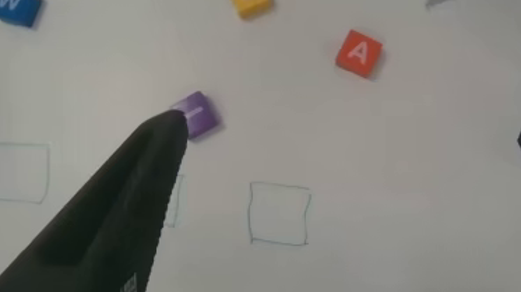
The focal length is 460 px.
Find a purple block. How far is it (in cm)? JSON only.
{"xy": [196, 106], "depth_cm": 37.4}
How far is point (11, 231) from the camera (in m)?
0.376
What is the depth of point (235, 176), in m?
0.381
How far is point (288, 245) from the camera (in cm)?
37.2
